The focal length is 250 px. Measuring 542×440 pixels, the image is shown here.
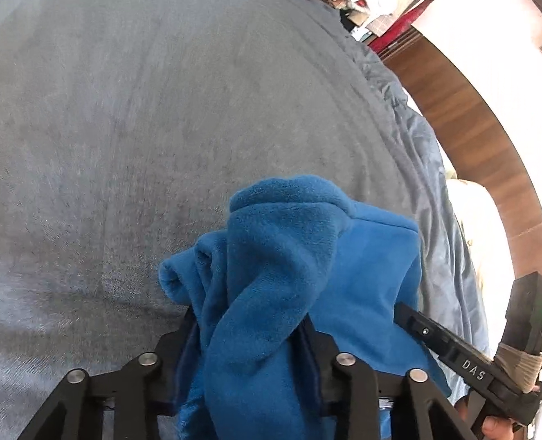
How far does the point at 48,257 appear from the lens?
3.35 inches

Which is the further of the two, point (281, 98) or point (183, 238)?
point (281, 98)

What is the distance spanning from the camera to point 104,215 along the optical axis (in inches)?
4.41

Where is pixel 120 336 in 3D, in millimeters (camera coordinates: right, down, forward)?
(-72, 55, 95)

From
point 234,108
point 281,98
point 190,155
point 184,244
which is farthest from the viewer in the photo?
point 281,98

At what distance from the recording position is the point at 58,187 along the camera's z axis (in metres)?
0.099

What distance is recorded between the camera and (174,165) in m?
0.151

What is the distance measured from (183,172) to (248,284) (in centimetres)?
9.5

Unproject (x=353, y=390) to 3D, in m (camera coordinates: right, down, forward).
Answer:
(0.026, 0.048, 0.058)

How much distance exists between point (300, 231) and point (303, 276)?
17 mm

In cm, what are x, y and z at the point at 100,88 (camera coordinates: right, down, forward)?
(-12.1, -10.4, 13.6)

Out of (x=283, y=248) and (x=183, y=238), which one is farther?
(x=183, y=238)

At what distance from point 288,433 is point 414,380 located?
0.048 meters

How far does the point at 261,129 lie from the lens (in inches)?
8.66

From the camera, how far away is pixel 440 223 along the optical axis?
49.9 cm

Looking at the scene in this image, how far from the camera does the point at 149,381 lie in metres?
0.059

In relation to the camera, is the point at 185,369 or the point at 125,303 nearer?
the point at 185,369

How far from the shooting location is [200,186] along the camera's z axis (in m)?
0.157

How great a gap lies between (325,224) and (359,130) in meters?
0.366

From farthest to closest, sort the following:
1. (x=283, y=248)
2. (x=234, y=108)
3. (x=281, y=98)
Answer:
(x=281, y=98)
(x=234, y=108)
(x=283, y=248)

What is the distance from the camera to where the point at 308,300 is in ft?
0.277

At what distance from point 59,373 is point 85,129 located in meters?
0.141
